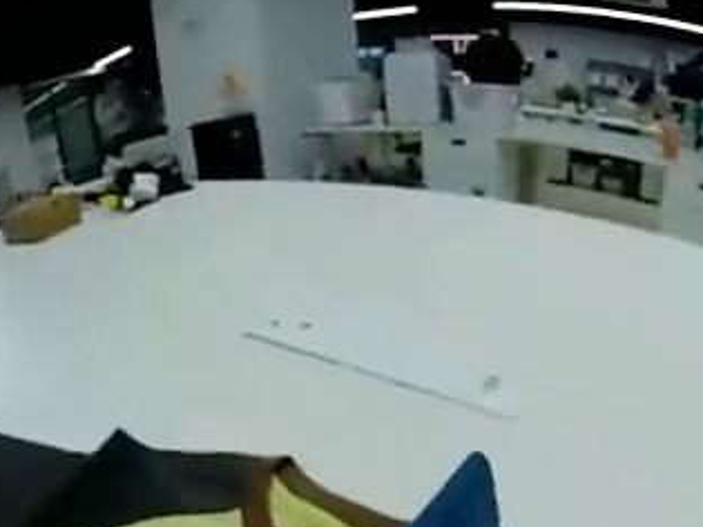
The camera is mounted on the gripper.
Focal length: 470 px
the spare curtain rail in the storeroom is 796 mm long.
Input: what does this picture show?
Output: it's a blurry view across a big white tabletop, with dark, yellow and blue material at the bottom edge and a cluttered room with shelves behind.
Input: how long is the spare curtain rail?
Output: the spare curtain rail is 796 mm long.
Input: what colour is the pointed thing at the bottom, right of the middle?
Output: it's blue.
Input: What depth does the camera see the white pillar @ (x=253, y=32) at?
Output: ~259 cm
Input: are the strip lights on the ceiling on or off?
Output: switched on
